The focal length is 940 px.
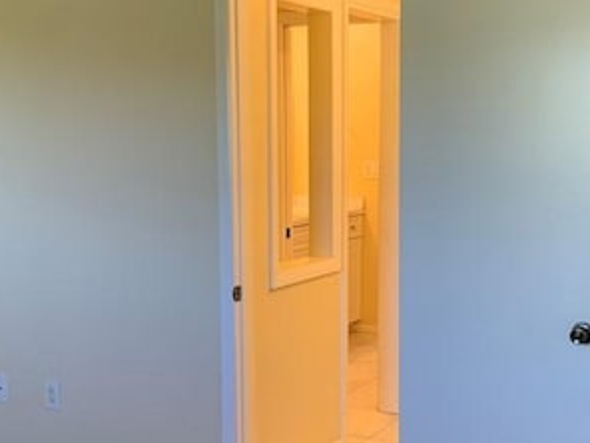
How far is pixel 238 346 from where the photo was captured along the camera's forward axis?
3.44m

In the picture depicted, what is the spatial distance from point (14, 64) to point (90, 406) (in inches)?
54.3

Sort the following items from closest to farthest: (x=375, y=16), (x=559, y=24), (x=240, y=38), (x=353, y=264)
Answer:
1. (x=559, y=24)
2. (x=240, y=38)
3. (x=375, y=16)
4. (x=353, y=264)

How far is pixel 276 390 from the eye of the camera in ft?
12.2

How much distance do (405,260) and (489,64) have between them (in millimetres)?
662

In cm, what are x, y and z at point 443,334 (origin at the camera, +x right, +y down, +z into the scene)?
(47, 35, 293)

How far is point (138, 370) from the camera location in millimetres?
3664

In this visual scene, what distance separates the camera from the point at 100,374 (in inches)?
148

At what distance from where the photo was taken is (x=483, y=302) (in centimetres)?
284

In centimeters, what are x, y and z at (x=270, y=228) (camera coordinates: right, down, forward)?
(-9, 3, 363)

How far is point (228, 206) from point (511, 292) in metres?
1.09

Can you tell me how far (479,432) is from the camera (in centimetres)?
289

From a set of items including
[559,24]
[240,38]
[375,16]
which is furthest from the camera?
[375,16]

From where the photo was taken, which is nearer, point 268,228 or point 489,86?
point 489,86

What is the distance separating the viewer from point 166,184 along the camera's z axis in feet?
11.5

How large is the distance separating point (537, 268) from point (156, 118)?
1522 millimetres

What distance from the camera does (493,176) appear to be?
2.77 meters

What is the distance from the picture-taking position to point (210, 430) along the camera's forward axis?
3.52 metres

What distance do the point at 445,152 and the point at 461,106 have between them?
0.15 metres

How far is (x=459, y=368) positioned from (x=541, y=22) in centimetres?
107

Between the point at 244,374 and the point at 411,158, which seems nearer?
the point at 411,158

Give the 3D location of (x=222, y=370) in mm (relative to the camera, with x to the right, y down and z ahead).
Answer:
(-265, 546, 3465)
